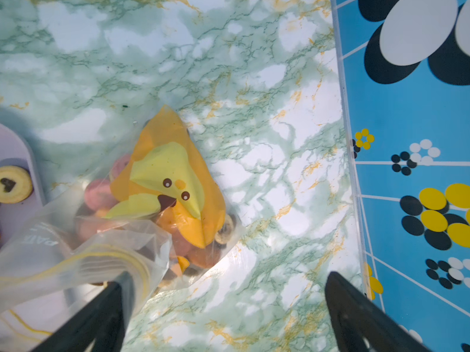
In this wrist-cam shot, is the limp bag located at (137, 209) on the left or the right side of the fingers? It's left for the limp bag located at (137, 209).
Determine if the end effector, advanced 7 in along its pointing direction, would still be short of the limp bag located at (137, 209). nope
